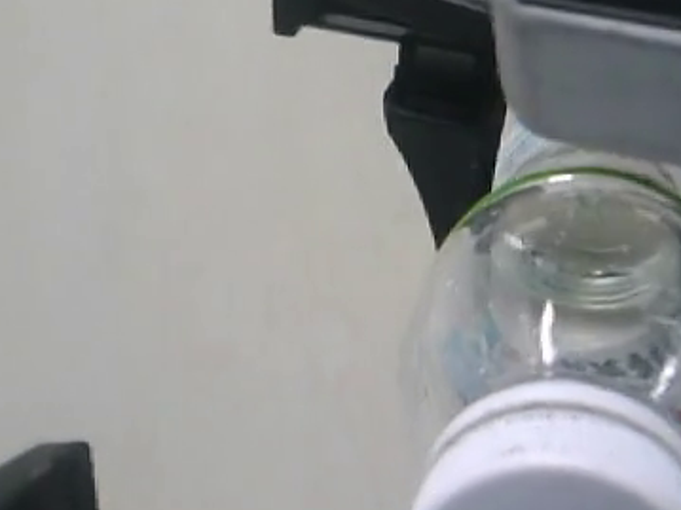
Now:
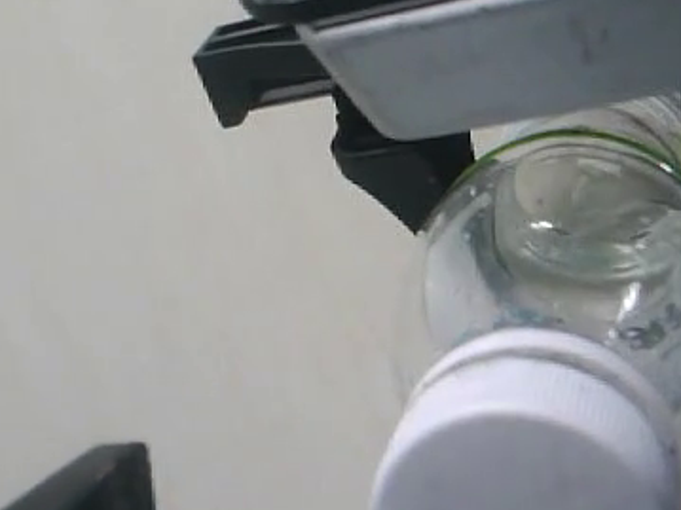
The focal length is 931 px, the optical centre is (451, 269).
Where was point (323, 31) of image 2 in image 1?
[529, 6]
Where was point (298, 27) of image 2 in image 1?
out of view
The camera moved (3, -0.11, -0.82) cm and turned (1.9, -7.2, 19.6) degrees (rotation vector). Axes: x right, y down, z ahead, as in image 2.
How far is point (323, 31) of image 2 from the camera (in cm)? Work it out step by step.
In image 1: (529, 6)
Lens distortion: small
Without the rotation = (529, 6) rotated by (-1.9, 7.2, -19.6) degrees = (556, 5)
Shift in x = 556 - 323 = 233 px
Pixels from centre = 556 - 451 = 105 px
Depth = (focal length * move right - pixels from centre * move ahead) / shift = (931 * 3 - 105 * (-0.82)) / 233 = (2793 - (-86.1)) / 233 = 2879.1 / 233 = 12.4 cm
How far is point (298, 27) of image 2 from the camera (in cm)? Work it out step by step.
In image 1: out of view, so can't triangulate
Depth by eye ~ 12.5 cm
